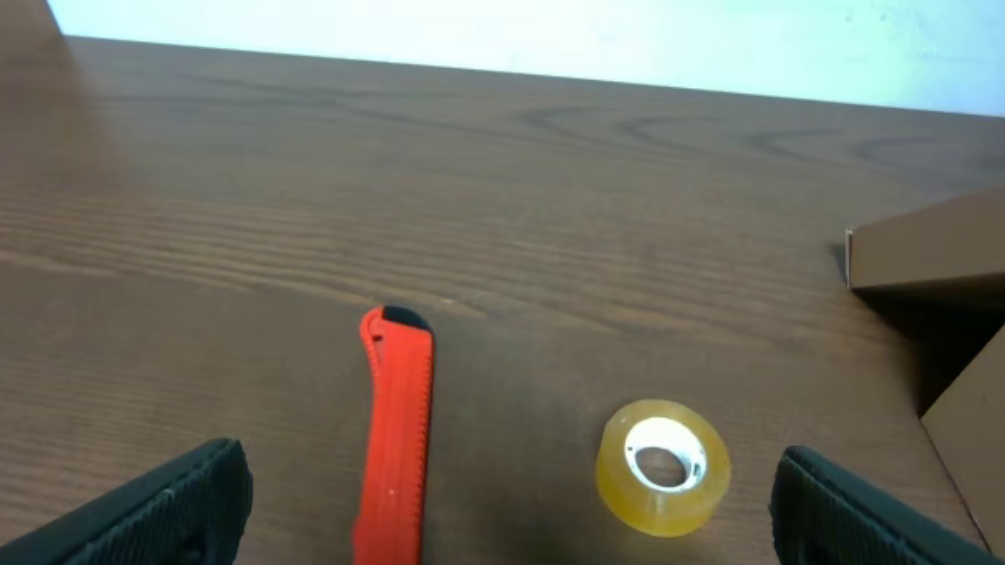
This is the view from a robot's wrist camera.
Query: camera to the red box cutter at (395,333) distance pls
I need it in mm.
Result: about 283 mm
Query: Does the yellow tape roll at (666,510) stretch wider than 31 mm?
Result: yes
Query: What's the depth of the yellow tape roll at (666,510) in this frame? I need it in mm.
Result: about 223 mm
